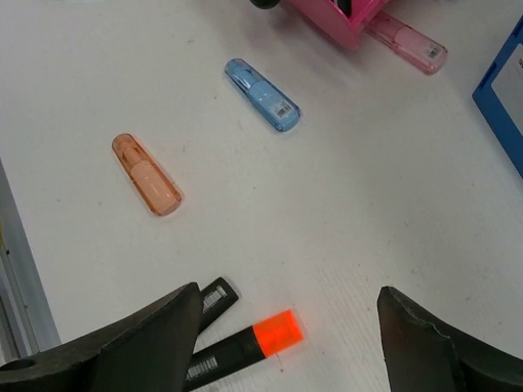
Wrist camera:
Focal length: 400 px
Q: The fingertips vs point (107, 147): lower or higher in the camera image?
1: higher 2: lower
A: 2
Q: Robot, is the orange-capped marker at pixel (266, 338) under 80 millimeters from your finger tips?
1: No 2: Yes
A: 1
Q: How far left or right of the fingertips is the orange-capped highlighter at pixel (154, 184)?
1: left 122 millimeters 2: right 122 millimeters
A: 1
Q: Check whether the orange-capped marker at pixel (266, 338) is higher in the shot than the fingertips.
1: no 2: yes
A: 1
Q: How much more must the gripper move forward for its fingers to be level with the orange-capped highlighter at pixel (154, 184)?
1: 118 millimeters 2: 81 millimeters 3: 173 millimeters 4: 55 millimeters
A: 3
